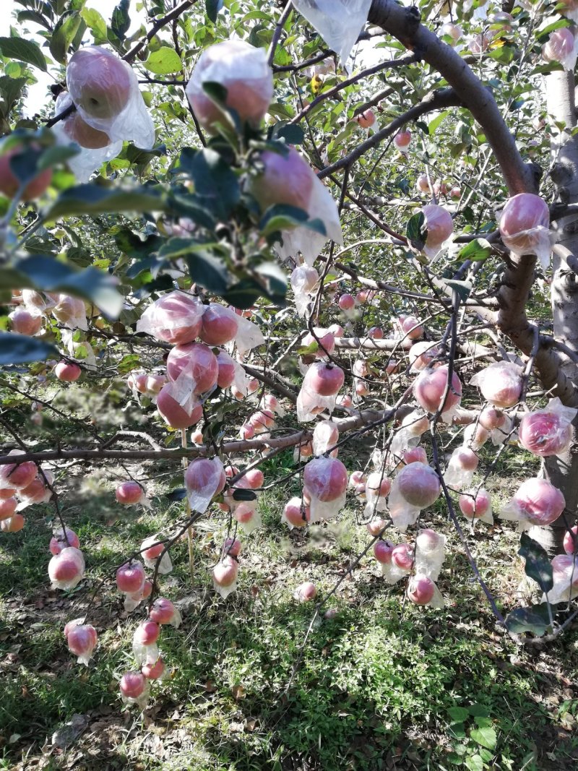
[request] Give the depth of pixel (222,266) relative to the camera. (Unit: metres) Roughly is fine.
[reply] Around 0.46 m
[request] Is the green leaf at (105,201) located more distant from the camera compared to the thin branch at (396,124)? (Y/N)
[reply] N
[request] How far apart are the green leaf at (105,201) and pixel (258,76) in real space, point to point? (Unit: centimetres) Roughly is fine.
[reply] Around 29 cm
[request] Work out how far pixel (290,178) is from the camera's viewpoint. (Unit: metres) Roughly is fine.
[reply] Around 0.53 m
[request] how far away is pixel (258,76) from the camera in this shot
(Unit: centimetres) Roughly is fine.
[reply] Around 56 cm
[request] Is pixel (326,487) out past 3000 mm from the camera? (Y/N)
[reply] N
